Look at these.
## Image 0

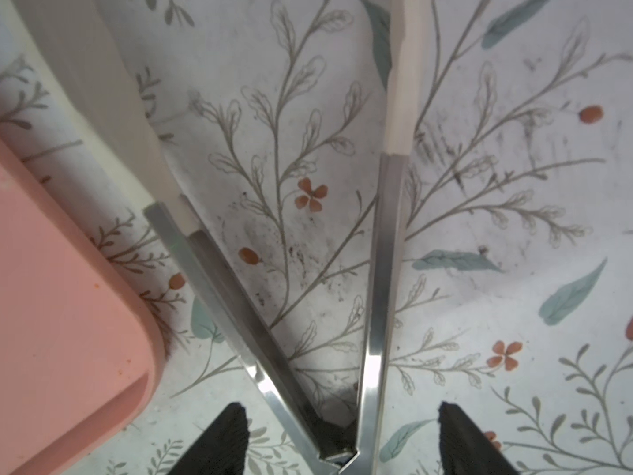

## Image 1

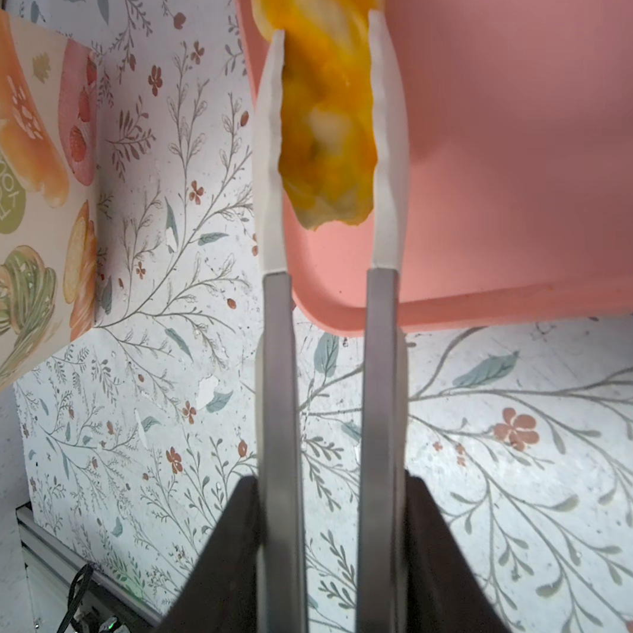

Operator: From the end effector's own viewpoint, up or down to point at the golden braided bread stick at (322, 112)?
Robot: Up in the wrist-cam view.
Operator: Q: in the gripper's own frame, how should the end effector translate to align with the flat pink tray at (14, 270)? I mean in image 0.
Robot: Needs 0.126 meters to the left and 0.030 meters up to point at the flat pink tray at (14, 270).
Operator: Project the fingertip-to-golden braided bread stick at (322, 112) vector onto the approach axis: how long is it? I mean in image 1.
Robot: 0.073 meters from the fingertips.
